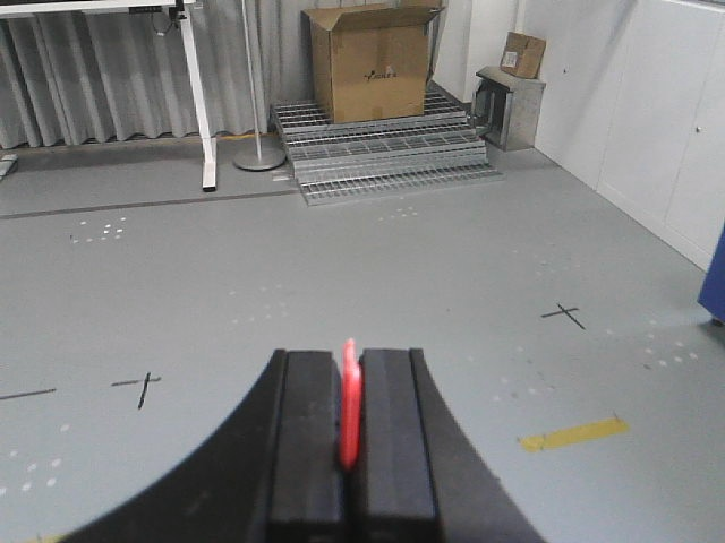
- distance from camera to the red spoon at <349, 410> (m): 0.12
- distance from camera to the point at <262, 171> (m): 2.74
- distance from camera to the point at <247, 223> (m): 2.29
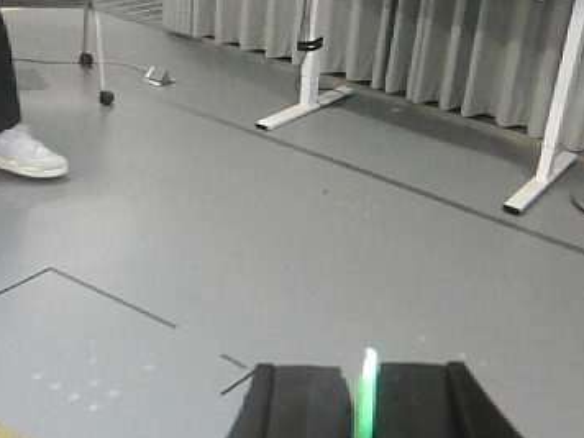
- distance from camera to the point at <419, 428> (m): 0.10
- distance from camera to the point at <443, 68> (m): 3.37
- distance from camera to the point at <207, 414> (m): 1.66
